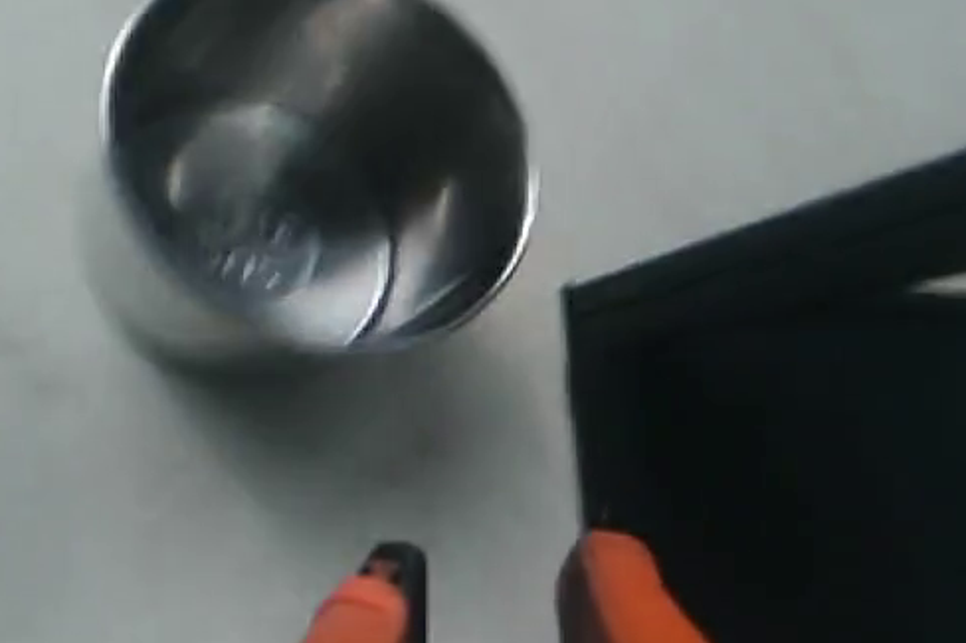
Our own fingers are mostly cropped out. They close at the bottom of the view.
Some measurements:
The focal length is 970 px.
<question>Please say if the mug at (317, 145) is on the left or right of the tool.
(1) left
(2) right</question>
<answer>1</answer>
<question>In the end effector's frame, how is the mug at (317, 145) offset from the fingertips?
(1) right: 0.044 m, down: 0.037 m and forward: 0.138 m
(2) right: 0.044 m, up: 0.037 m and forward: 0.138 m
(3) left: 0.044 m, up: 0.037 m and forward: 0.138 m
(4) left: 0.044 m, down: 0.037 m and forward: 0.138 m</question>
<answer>3</answer>
